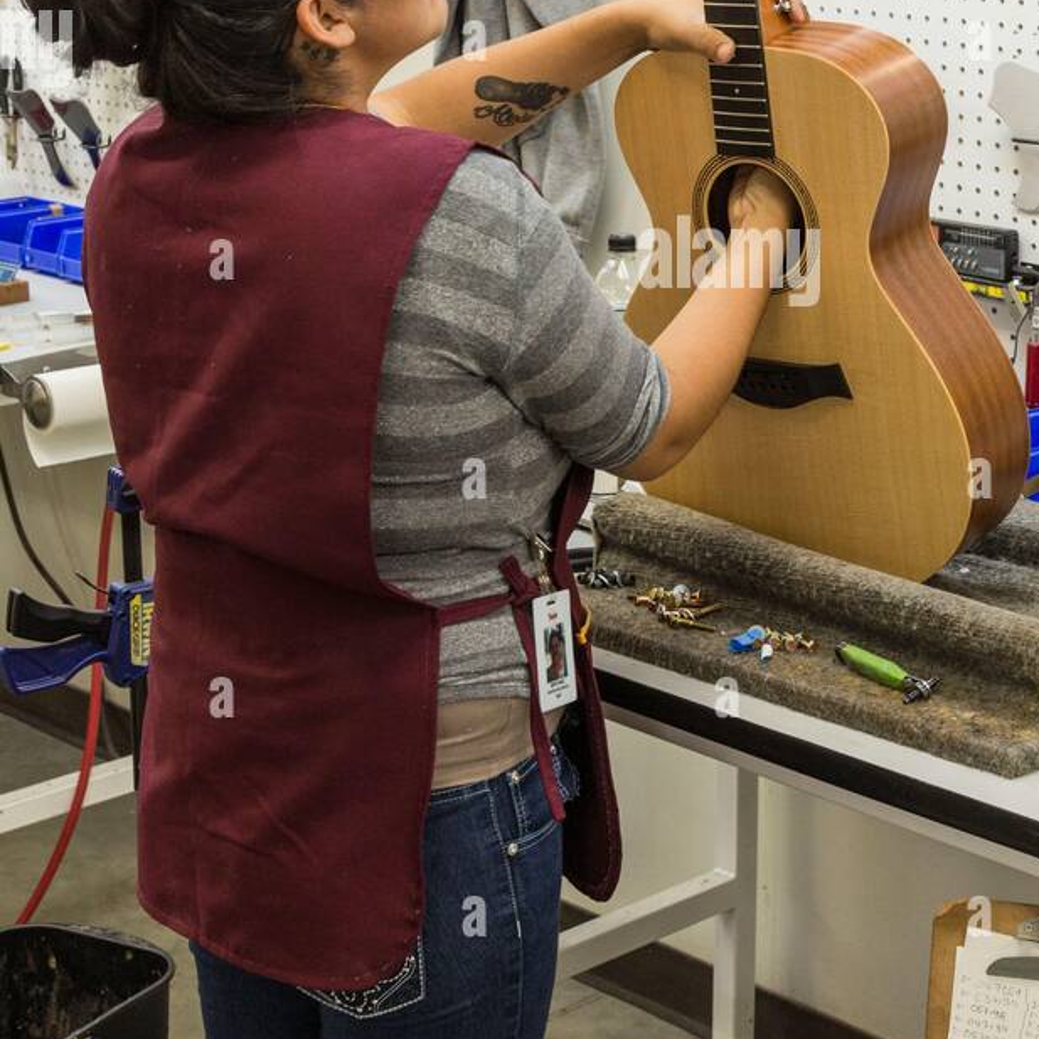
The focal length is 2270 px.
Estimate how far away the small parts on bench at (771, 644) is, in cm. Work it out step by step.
Edges: (728, 638), (812, 652)
True span parallel to the image plane ≈ 7.1 cm
Apparent span = √((812 − 728)² + (652 − 638)²) = 85 px
Depth = focal length × true span / apparent span = 2270 × 7.1 / 85 = 189.6 cm
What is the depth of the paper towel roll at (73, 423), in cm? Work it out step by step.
Edges: (54, 370), (71, 465)
True span parallel to the image plane ≈ 12.0 cm
Apparent span = √((71 − 54)² + (465 − 370)²) = 97 px
Depth = focal length × true span / apparent span = 2270 × 12.0 / 97 = 280.8 cm
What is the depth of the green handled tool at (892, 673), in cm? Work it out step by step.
Edges: (837, 648), (931, 696)
True span parallel to the image plane ≈ 8.6 cm
Apparent span = √((931 − 837)² + (696 − 648)²) = 106 px
Depth = focal length × true span / apparent span = 2270 × 8.6 / 106 = 184.2 cm
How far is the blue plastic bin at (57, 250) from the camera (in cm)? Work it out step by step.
Edges: (64, 206), (64, 282)
True span parallel to the image plane ≈ 11.3 cm
Apparent span = 282 − 206 = 76 px
Depth = focal length × true span / apparent span = 2270 × 11.3 / 76 = 337.5 cm
